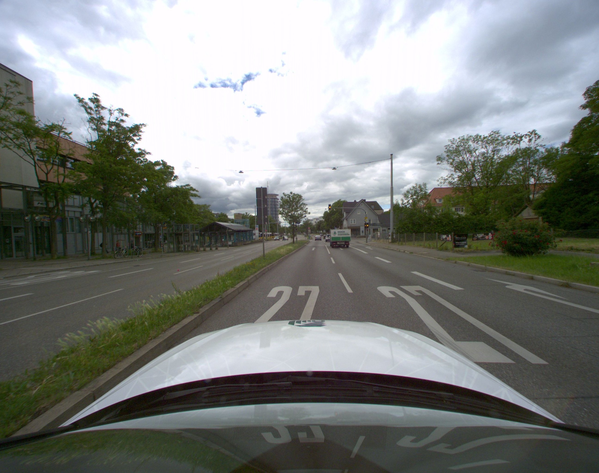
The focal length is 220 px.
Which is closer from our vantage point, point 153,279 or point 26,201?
point 153,279

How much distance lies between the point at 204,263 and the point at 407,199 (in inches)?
994

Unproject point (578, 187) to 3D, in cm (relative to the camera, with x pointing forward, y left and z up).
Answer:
(2242, -2749, 470)

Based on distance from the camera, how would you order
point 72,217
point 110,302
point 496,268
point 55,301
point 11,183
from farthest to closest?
point 72,217, point 11,183, point 496,268, point 55,301, point 110,302

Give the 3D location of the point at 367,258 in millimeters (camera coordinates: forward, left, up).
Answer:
(14149, -4014, -1447)

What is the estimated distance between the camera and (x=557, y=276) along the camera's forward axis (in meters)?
6.50

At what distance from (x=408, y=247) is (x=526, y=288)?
630 inches

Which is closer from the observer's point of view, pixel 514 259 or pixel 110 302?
pixel 110 302

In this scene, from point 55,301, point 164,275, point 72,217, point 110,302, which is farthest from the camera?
point 72,217

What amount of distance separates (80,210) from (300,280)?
35.5 metres

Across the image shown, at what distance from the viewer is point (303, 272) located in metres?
9.11

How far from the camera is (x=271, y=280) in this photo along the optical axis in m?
7.56

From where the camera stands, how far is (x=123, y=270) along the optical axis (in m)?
13.8

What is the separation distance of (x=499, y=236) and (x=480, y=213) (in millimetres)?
30407

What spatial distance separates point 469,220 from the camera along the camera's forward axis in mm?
27950

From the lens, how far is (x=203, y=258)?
1966cm

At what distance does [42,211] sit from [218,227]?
2564 cm

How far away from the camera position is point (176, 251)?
1089 inches

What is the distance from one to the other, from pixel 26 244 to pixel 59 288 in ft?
69.4

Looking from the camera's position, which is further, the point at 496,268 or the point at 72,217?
the point at 72,217

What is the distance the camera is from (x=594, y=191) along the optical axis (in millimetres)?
21016

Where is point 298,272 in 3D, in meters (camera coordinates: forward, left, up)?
(9.14, 0.21, -1.52)

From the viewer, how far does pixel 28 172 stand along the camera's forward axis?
82.9 feet
